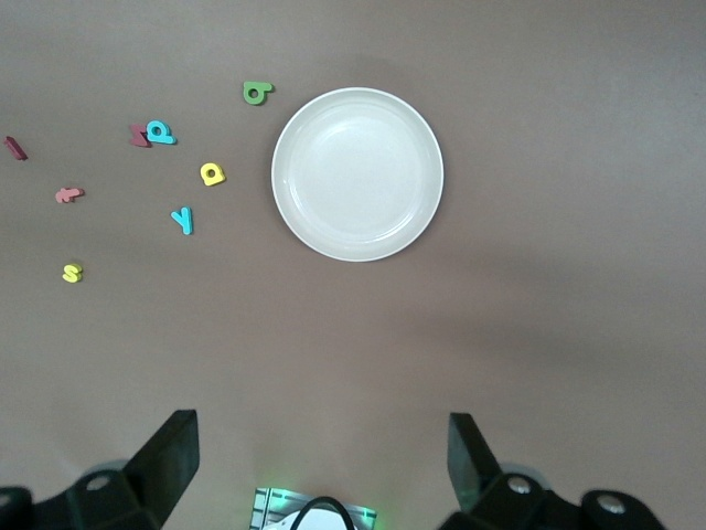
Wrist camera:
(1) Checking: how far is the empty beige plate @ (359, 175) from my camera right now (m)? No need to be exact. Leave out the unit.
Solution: 0.51
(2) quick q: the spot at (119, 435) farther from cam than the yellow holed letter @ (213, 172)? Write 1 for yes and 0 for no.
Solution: 1
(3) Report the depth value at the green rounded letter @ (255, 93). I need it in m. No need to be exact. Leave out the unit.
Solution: 0.49
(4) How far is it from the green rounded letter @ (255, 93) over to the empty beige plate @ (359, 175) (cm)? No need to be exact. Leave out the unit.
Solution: 15
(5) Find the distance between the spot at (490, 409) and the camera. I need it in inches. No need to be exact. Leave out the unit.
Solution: 24
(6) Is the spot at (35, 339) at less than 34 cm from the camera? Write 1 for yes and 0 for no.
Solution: 0
